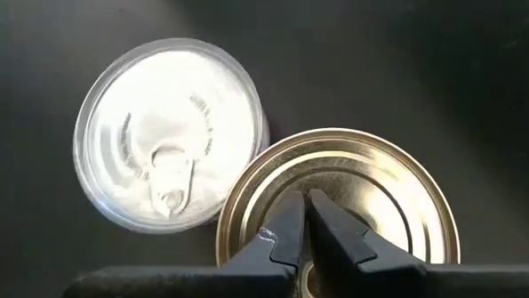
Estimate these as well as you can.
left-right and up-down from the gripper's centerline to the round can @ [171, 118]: Left 5.7 centimetres, up 2.9 centimetres.
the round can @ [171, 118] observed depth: 12.0 centimetres.
